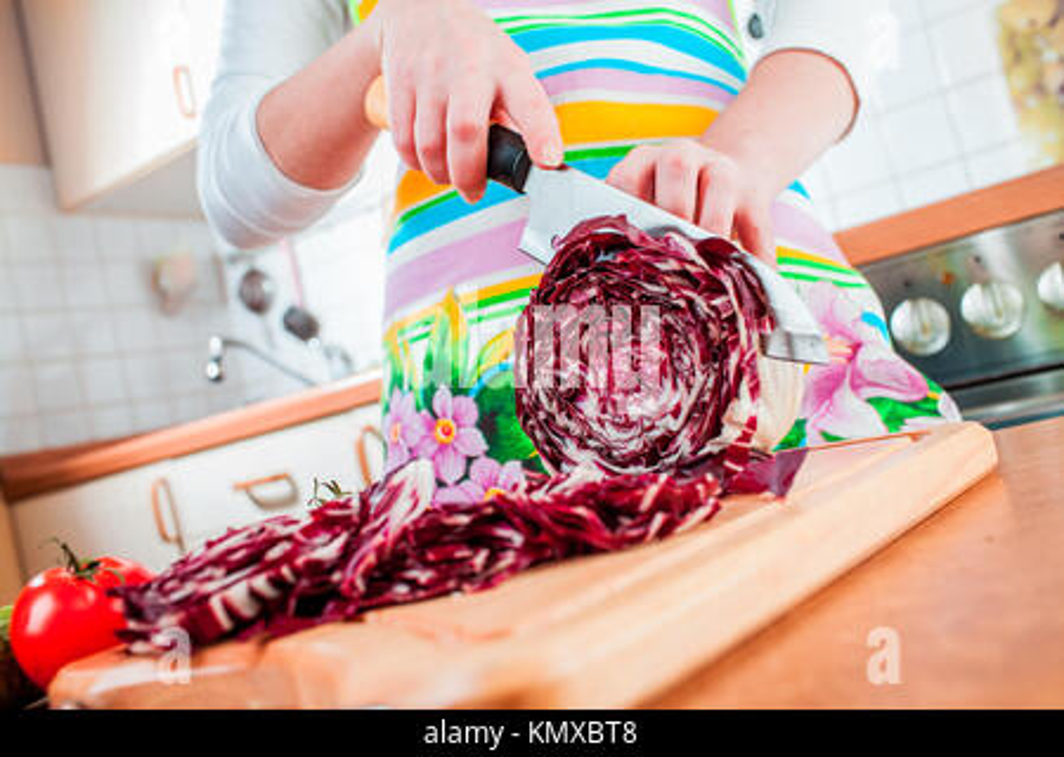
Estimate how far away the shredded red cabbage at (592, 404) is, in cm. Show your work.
Opposite edges: (117, 593), (766, 407)
True size ≈ 32.9 cm
Apparent size = √((766 − 117)² + (593 − 407)²) = 675 px
Focal length ≈ 910 px
Depth = focal length × true size ÷ apparent size = 910 × 32.9 ÷ 675 = 44.4 cm
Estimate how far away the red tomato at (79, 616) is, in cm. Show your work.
Opposite edges: (107, 556), (39, 689)
True size ≈ 7.7 cm
Apparent size = √((107 − 39)² + (689 − 556)²) = 149 px
Depth = focal length × true size ÷ apparent size = 910 × 7.7 ÷ 149 = 47.0 cm
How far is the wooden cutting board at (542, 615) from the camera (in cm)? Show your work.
Opposite edges: (65, 704), (995, 436)
True size ≈ 29.3 cm
Apparent size = √((995 − 65)² + (704 − 436)²) = 968 px
Depth = focal length × true size ÷ apparent size = 910 × 29.3 ÷ 968 = 27.5 cm
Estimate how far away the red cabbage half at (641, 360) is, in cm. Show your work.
Opposite edges: (514, 380), (802, 380)
True size ≈ 15.7 cm
Apparent size = 802 − 514 = 288 px
Depth = focal length × true size ÷ apparent size = 910 × 15.7 ÷ 288 = 49.6 cm
